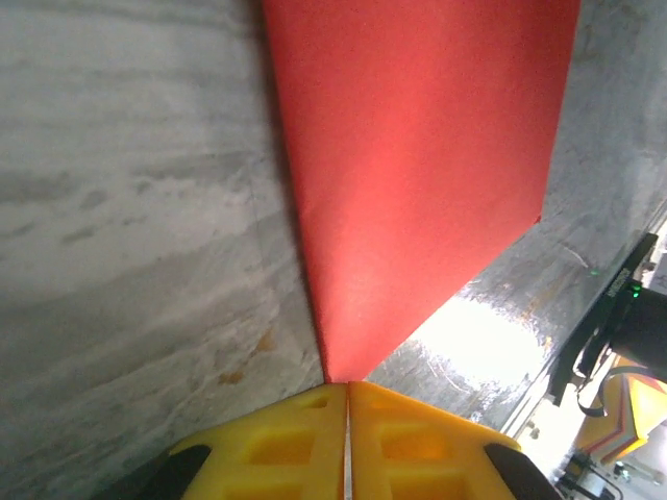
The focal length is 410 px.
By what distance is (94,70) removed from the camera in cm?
3.9

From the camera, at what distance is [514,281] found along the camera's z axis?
6.12 inches

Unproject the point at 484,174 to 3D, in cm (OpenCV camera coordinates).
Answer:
(3.8, -2.0, 10.6)

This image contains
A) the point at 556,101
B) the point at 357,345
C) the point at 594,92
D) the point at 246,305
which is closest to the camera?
the point at 246,305

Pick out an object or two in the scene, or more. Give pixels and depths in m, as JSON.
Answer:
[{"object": "sheet", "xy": [418, 156], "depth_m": 0.084}]

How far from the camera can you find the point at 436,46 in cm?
7.6

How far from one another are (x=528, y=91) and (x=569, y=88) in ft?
0.095

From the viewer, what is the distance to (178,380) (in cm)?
6.0

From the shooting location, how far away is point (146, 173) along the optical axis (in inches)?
1.82

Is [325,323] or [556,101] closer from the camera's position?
[325,323]

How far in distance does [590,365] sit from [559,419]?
12.5 cm

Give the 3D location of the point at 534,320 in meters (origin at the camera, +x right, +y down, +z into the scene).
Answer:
(0.096, 0.034, 0.199)

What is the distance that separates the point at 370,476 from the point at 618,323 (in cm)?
35.4

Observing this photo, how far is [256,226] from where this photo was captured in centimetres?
6.0

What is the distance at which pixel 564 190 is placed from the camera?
0.159 m

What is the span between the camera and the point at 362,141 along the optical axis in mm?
71

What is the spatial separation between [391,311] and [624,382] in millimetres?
700

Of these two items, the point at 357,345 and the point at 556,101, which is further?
the point at 556,101
